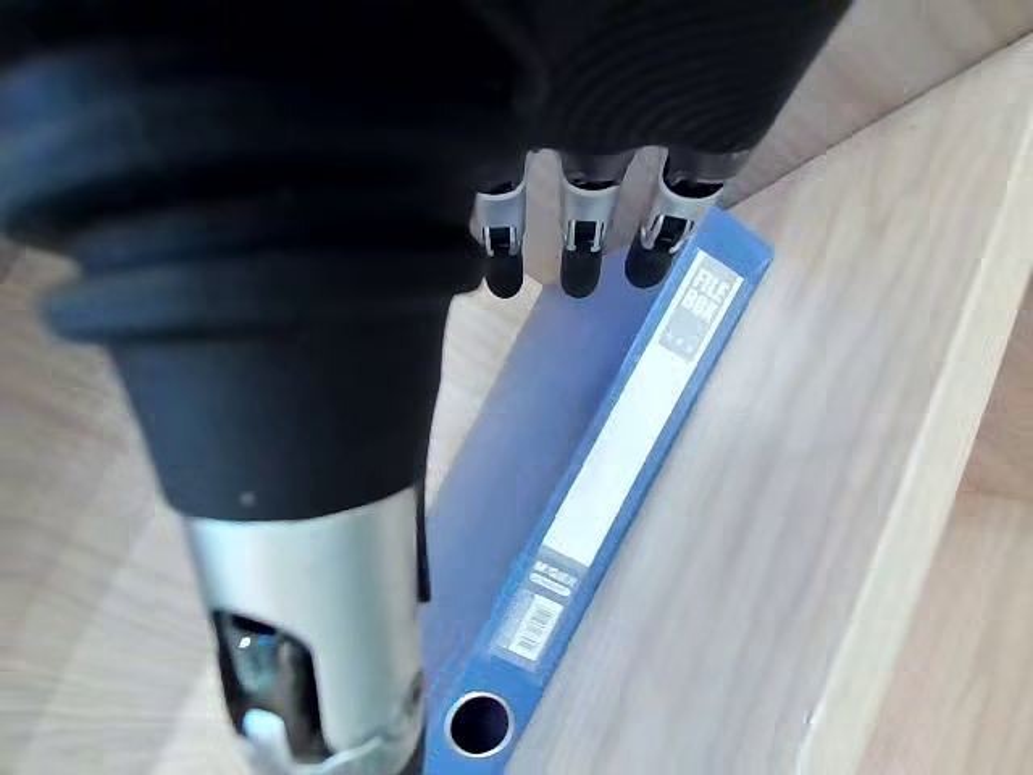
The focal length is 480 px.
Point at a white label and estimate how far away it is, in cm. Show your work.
Location: (669, 362)
Edges: (564, 554), (720, 264)
Span in the image = sqrt((720 - 564)^2 + (554 - 264)^2) = 329 px
True span ≈ 15.4 cm
Depth = focal length * true span / span in the image = 480 * 15.4 / 329 = 22.5 cm
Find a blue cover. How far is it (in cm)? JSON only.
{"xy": [493, 645], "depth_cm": 21.0}
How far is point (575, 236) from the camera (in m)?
0.167
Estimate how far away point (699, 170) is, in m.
0.112
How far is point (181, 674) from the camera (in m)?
0.364
